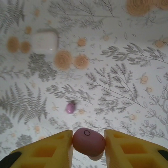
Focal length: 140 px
Q: Estimate the real-world distance between the pink earbud located at (88, 141) and the small white case located at (45, 41). Use m. Roughly is fine.
A: 0.24
Q: How wide is the pink earbud located at (88, 141) where the fingers would close on it? Use m. Roughly is fine.
A: 0.02
Q: How far does the camera sit from the small white case located at (45, 41)? Use m. Roughly is fine.
A: 0.27
